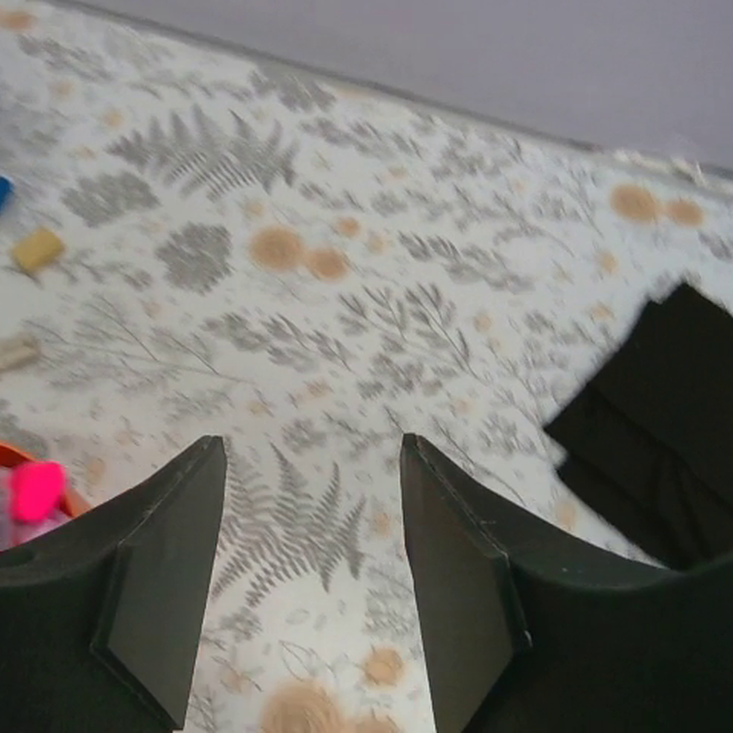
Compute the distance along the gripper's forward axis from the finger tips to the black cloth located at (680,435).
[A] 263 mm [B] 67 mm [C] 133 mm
[C]
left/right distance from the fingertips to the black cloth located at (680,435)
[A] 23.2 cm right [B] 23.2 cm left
[A]
